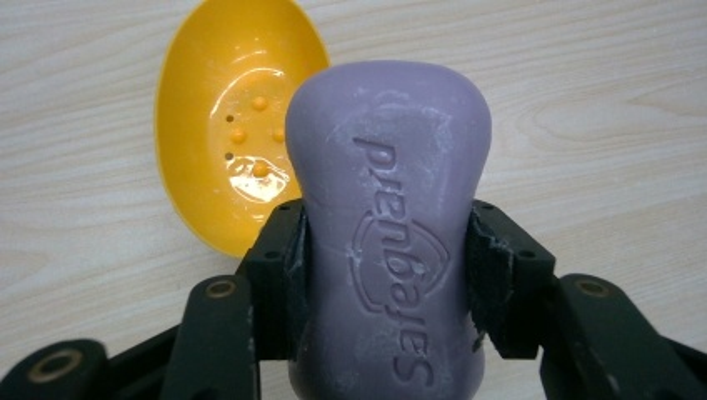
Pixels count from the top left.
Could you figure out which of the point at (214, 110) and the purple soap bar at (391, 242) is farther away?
Of the point at (214, 110) and the purple soap bar at (391, 242), the camera is farther from the point at (214, 110).
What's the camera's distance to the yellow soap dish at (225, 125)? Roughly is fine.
From the viewpoint of this photo, the yellow soap dish at (225, 125) is 18 cm away.
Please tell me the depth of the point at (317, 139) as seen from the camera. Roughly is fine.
Looking through the camera, the point at (317, 139) is about 8 cm away.
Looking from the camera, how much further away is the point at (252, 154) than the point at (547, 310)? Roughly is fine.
Subtracting the depth of the point at (547, 310) from that of the point at (252, 154) gives 12 cm.
